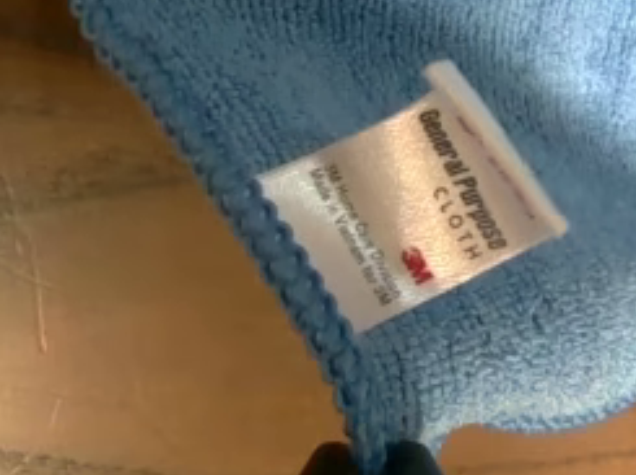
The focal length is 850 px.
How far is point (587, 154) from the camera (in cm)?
16.2
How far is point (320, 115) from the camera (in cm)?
12.4
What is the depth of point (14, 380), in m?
0.127
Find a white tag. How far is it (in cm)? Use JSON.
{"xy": [416, 219], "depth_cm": 13.0}
